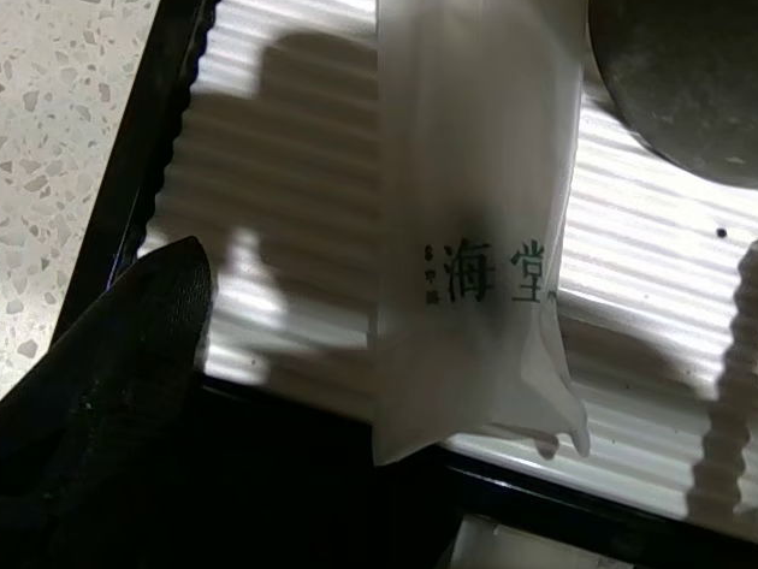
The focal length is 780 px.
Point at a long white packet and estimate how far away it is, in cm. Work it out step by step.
Position in the image: (465, 312)
Edge pixels: (383, 166), (572, 166)
Apparent size = 572 - 383 = 189 px
True size ≈ 3.3 cm
Distance from the camera = focal length * true size / apparent size = 780 * 3.3 / 189 = 13.6 cm
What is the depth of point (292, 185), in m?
0.146
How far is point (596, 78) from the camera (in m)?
0.142
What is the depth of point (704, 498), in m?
0.140
